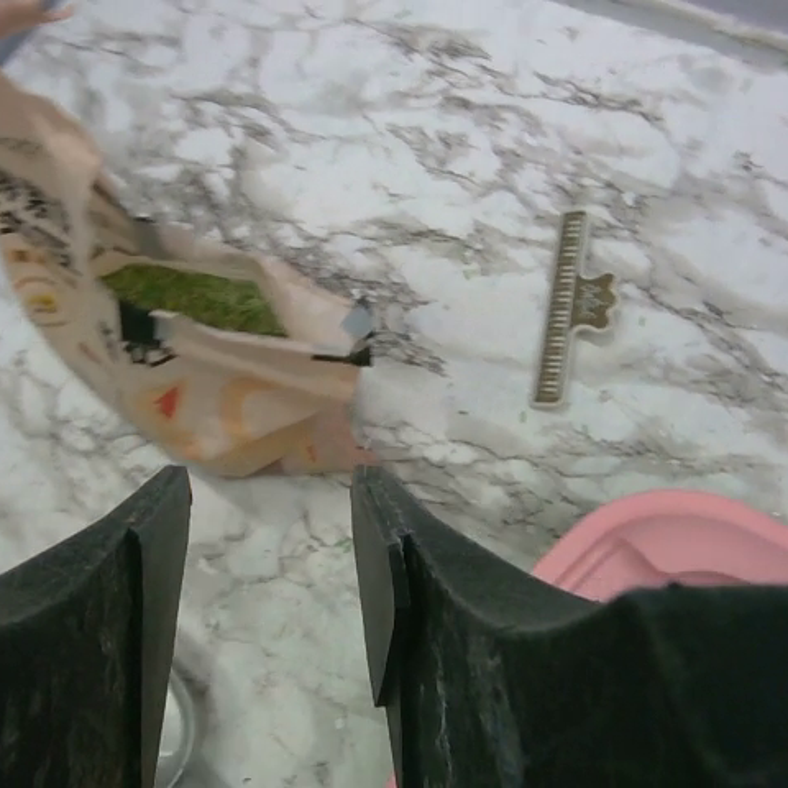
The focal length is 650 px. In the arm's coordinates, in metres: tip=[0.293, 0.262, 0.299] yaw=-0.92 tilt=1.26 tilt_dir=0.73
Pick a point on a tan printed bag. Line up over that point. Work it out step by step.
Tan printed bag: pixel (237, 403)
Where the gripper would land: (386, 583)
Gap right in the picture ≈ -0.060 m
Gap up in the picture ≈ 0.082 m
Picture right, in the arm's axes = (cos(yaw), sin(yaw)) = (cos(-0.92), sin(-0.92)) = (0.606, -0.796)
Picture up, in the arm's axes = (-sin(yaw), cos(yaw)) = (0.796, 0.606)
Move = gap right × picture right + gap up × picture up = -0.060 × (0.606, -0.796) + 0.082 × (0.796, 0.606) = (0.029, 0.097) m
Target = tip + move = (0.293, 0.262) + (0.029, 0.097) = (0.322, 0.359) m
Distance to move = √(0.029² + 0.097²) = 0.101 m
Lined up to begin with (within 0.02 m)? 0.101 ≥ 0.02, so no
